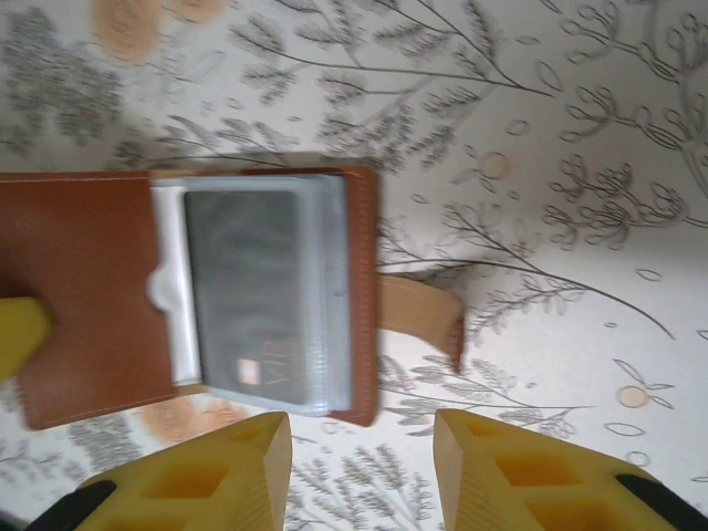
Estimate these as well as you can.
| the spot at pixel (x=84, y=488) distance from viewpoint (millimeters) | 62 |
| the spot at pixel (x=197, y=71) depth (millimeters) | 180 |
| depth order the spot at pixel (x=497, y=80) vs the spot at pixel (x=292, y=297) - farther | spot at pixel (x=292, y=297) |
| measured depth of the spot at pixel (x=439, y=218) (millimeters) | 155 |
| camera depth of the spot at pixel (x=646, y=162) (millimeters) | 129 |
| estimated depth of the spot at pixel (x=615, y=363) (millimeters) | 143 |
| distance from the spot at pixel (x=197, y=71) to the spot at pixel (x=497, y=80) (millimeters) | 122 |
